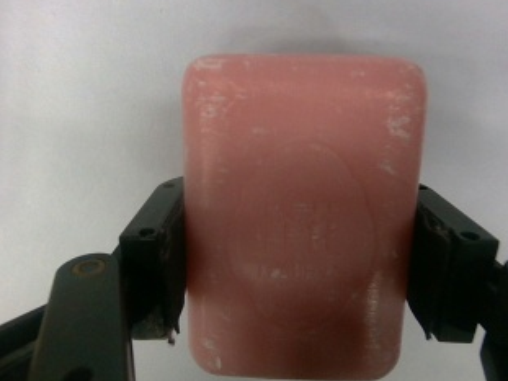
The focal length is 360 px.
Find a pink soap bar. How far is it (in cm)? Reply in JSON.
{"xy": [304, 123], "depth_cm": 6.7}
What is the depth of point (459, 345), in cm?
14.1
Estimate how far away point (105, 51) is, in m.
0.113
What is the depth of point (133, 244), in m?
0.066
